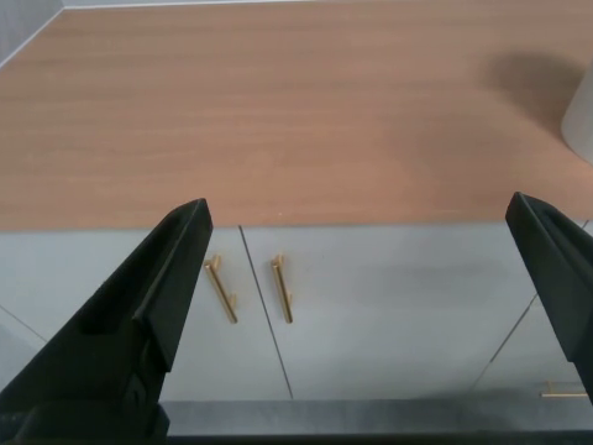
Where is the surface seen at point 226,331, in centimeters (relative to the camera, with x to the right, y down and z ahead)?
(-11.6, 18.6, 68.9)

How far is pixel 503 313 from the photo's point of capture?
1.996 feet

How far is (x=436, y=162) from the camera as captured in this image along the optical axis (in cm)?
46.1

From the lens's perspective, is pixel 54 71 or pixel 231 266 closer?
pixel 231 266

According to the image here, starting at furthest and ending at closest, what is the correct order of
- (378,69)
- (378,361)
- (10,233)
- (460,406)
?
(460,406), (378,361), (378,69), (10,233)

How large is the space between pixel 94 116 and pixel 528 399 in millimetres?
1165

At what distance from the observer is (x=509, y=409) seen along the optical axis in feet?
3.254

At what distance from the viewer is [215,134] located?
1.728 ft

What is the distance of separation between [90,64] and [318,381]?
766 millimetres

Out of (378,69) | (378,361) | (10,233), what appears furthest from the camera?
(378,361)

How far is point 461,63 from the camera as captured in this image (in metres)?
0.624

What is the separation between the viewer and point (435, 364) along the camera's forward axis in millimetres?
806

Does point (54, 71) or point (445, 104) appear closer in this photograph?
point (445, 104)

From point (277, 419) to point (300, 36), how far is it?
0.913 metres

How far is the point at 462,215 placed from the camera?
1.345 feet

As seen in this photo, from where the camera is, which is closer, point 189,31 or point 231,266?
point 231,266

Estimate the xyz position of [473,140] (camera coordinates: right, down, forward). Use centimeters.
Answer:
(22.4, -10.3, 48.6)

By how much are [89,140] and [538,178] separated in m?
0.553

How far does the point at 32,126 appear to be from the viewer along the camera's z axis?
57.1 centimetres

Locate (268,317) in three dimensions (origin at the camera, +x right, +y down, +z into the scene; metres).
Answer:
(-0.042, 0.150, 0.640)

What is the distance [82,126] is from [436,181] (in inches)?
18.40

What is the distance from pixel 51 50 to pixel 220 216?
0.548 meters

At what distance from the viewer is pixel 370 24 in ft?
2.432
